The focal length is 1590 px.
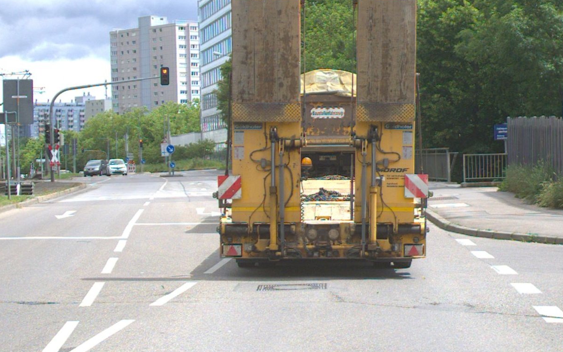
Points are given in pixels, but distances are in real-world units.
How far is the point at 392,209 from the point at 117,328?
5.94m

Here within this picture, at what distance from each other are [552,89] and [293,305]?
1512 inches

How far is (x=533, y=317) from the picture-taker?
48.9ft

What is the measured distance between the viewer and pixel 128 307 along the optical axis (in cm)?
1575

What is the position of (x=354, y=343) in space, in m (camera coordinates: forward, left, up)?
(12.64, -0.58, -1.32)

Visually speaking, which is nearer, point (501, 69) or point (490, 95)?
point (501, 69)

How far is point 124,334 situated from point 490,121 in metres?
48.9

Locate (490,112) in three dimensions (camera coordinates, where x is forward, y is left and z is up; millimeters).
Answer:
(61372, -8065, 2449)

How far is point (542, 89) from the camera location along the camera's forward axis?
53.1 meters

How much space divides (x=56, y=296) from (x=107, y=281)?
2395 millimetres

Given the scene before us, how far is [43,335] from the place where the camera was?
13.2 meters

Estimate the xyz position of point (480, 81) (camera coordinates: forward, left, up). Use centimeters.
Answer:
(5989, -753, 355)

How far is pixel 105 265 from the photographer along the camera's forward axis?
21.8 metres

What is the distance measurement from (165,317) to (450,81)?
46328mm

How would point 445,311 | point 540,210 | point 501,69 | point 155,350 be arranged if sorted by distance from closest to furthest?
1. point 155,350
2. point 445,311
3. point 540,210
4. point 501,69

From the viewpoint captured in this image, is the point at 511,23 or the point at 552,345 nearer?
the point at 552,345

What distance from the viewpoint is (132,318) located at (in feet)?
48.1

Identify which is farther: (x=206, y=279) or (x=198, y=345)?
(x=206, y=279)

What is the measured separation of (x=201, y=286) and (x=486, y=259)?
598 cm

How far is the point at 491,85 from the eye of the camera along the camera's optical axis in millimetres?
59777

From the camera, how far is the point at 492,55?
54.4 metres

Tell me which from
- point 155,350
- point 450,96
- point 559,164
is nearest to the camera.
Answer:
point 155,350

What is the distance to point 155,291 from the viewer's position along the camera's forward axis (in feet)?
58.0
